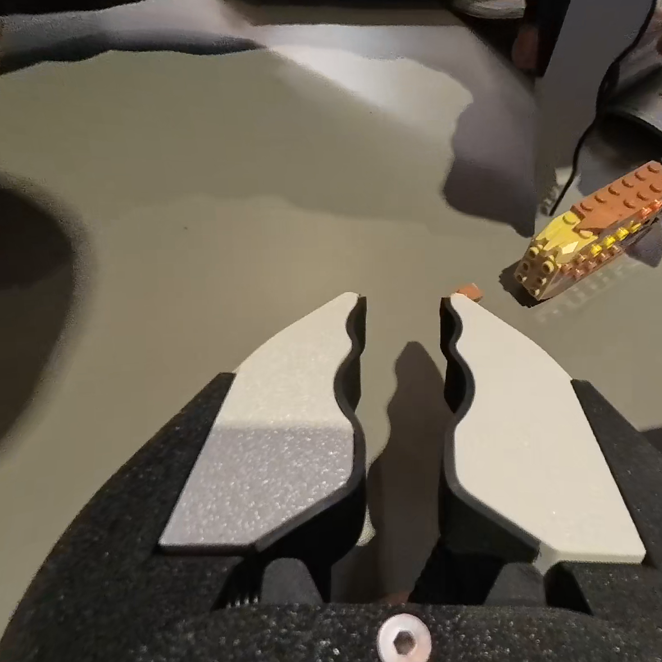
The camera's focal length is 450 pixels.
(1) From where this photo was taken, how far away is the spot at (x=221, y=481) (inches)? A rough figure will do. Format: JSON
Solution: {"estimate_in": 3}
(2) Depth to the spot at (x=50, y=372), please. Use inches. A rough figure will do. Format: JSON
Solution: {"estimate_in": 8}
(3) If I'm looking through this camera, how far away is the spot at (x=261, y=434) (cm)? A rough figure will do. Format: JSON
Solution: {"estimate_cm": 8}
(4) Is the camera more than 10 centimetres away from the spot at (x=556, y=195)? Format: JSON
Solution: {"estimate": true}
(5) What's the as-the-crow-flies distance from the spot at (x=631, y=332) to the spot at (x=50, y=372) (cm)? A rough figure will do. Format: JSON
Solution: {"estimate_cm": 23}
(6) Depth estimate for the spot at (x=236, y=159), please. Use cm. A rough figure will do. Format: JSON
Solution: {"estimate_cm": 24}
